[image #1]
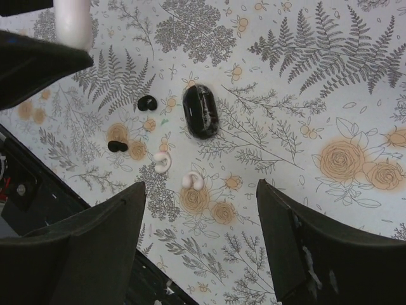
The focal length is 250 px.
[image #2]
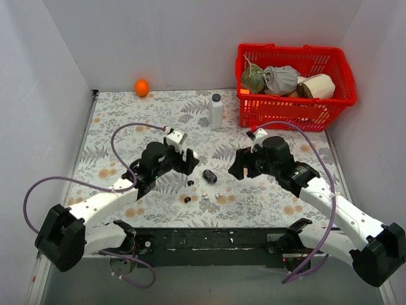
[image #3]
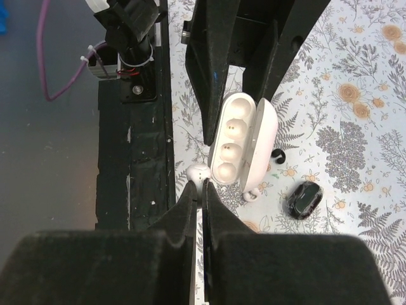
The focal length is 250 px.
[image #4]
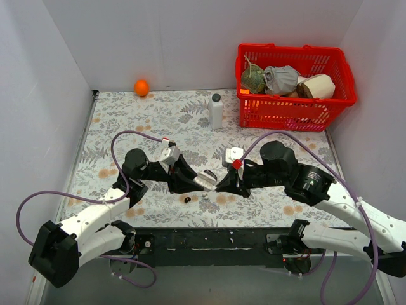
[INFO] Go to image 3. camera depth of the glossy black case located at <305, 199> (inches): 15
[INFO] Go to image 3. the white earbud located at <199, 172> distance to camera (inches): 6
